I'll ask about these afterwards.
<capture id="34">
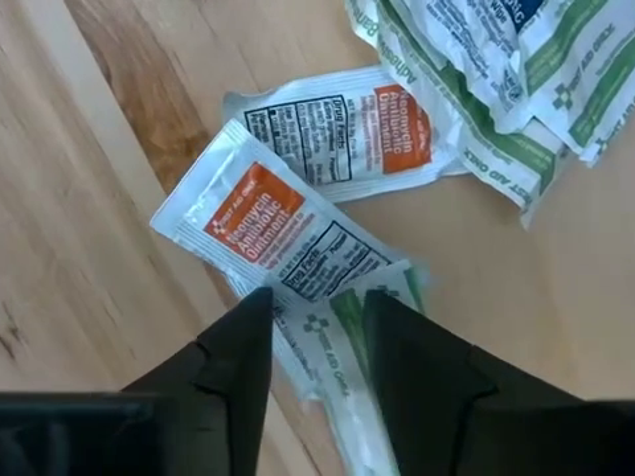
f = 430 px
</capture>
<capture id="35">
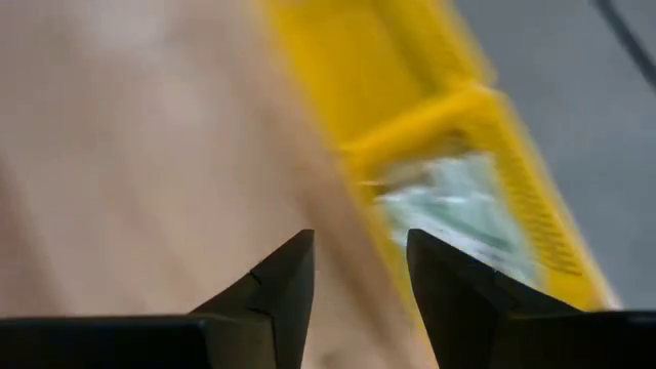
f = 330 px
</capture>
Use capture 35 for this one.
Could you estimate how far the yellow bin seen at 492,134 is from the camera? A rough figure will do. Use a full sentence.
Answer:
The yellow bin seen at 492,134 sits 22 centimeters from the camera.
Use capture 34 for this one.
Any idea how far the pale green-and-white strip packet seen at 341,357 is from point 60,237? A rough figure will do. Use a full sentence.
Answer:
The direct distance between the pale green-and-white strip packet seen at 341,357 and point 60,237 works out to 7 centimeters.
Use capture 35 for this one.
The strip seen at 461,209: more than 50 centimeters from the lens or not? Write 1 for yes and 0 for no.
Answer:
0
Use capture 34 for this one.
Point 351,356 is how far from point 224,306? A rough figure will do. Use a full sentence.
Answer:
In the real scene, point 224,306 and point 351,356 are separated by 4 centimeters, point to point.
